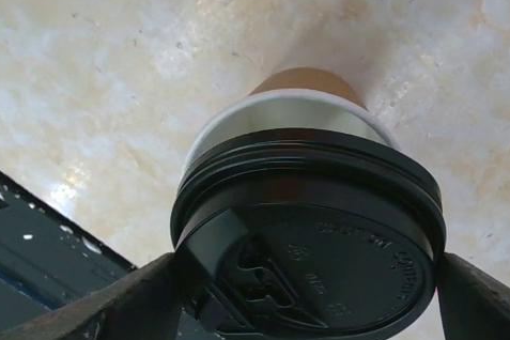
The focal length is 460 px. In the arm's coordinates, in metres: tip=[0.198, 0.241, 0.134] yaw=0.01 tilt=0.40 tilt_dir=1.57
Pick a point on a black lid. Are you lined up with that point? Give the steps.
Black lid: pixel (308, 227)
Where the gripper would land: (310, 259)
Gap right in the picture ≈ 0.000 m
Gap up in the picture ≈ 0.021 m
Picture right, in the arm's axes = (cos(yaw), sin(yaw)) = (cos(0.01), sin(0.01)) = (1.000, 0.010)
Picture up, in the arm's axes = (-sin(yaw), cos(yaw)) = (-0.010, 1.000)
Move = gap right * picture right + gap up * picture up = 0.000 * (1.000, 0.010) + 0.021 * (-0.010, 1.000) = (0.000, 0.021) m
Target = tip + move = (0.198, 0.241) + (0.000, 0.021) = (0.198, 0.262) m
Length of the move = sqrt(0.000^2 + 0.021^2) = 0.021 m
Lined up (within 0.02 m)? 0.021 >= 0.02, so no
